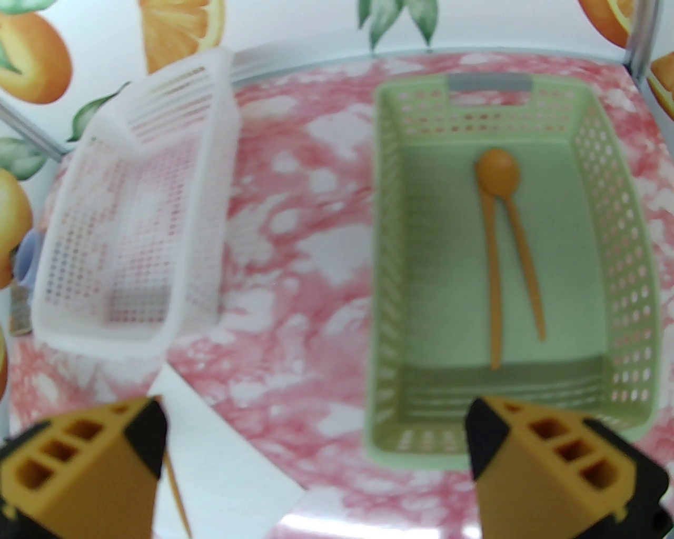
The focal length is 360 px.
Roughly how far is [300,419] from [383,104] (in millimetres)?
277

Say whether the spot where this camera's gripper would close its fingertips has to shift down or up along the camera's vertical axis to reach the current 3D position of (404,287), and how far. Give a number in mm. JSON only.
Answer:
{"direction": "up", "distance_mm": 22}

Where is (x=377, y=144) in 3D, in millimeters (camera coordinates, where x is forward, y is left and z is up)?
(251, -46, 82)

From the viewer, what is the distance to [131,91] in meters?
0.388

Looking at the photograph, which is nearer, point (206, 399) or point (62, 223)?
point (206, 399)

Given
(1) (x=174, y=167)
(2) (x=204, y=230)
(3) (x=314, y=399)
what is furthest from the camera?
(1) (x=174, y=167)

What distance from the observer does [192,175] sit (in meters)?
0.420

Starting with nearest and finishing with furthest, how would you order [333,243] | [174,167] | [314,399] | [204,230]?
[314,399], [204,230], [333,243], [174,167]

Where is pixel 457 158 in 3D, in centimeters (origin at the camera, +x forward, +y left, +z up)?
(31.3, -13.8, 9.4)

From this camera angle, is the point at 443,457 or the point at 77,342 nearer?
the point at 443,457

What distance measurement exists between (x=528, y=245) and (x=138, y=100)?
0.497m

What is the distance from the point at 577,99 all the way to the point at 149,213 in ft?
1.669

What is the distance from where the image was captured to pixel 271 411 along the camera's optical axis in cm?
28.9

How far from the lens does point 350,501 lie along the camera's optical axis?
0.238 meters

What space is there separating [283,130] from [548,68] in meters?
0.356

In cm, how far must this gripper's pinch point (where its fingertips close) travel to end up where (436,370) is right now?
19.5

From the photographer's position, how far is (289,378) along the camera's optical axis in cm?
29.6

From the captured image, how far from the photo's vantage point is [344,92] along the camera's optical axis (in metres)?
0.395

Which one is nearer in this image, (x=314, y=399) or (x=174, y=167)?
(x=314, y=399)

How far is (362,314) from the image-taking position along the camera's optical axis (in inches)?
11.65

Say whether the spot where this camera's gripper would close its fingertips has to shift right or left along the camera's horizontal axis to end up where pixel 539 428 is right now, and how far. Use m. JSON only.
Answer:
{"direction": "right", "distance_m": 0.056}

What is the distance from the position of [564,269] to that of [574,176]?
10.0 cm

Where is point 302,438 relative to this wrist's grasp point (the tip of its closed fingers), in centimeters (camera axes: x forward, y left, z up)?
(18.2, 1.4, -11.0)

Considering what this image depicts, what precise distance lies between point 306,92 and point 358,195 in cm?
17.6

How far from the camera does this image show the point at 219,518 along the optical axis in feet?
0.857

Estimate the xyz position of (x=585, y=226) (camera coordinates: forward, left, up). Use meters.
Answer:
(0.247, -0.247, 0.025)

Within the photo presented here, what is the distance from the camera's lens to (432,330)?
0.881ft
